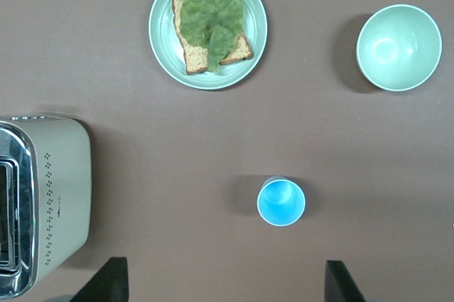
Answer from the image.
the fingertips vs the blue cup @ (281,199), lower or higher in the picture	lower
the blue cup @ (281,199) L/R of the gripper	right
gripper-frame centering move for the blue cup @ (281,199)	7 cm right and 6 cm down
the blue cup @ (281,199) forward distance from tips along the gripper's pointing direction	44 cm
